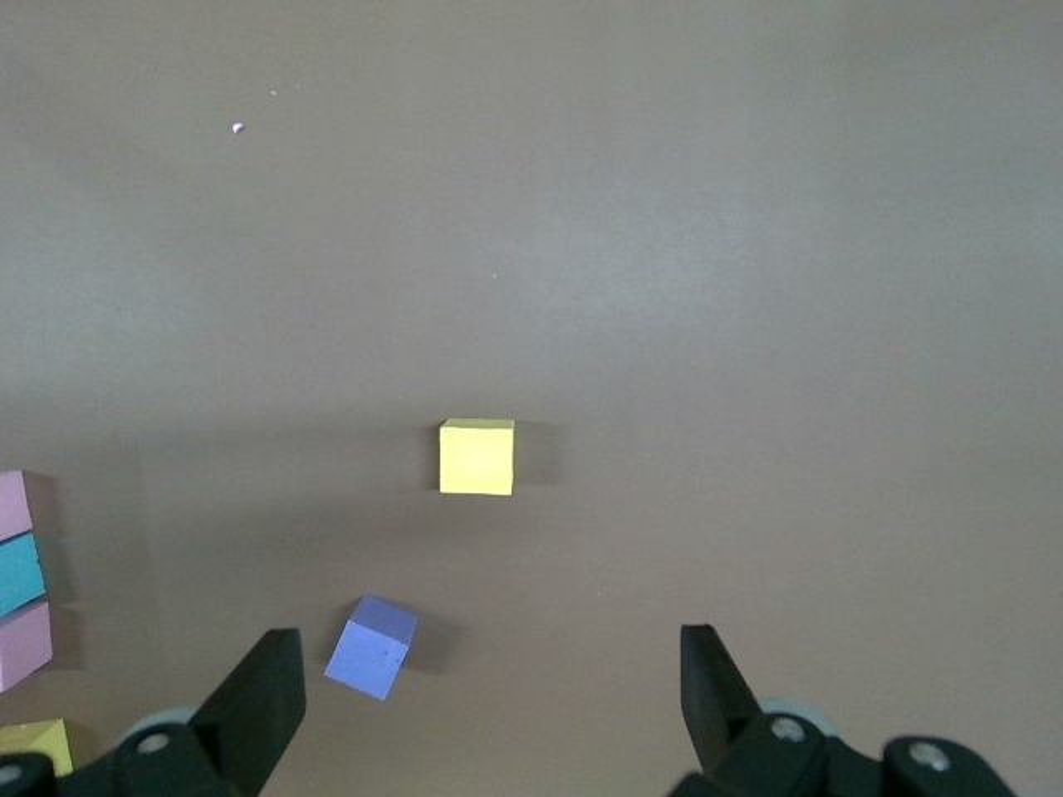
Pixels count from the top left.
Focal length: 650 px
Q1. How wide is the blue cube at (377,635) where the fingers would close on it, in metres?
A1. Somewhere near 0.060 m.

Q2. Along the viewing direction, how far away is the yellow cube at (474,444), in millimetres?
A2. I'd say 562 mm.

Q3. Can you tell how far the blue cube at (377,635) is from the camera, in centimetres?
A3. Roughly 57.9 cm.

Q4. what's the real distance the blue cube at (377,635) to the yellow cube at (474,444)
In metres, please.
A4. My estimate is 0.196 m.

